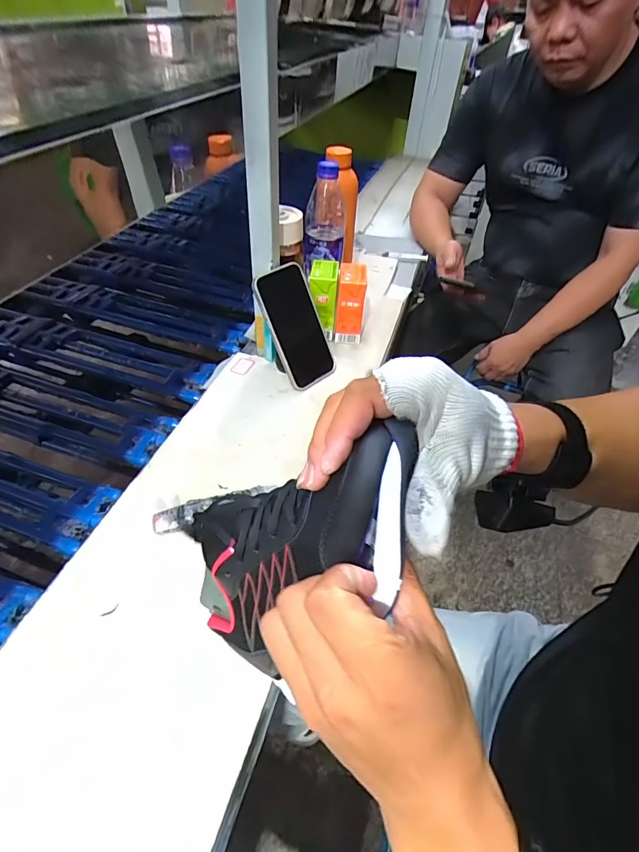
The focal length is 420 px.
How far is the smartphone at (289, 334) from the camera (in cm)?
58.4
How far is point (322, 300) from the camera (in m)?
0.638
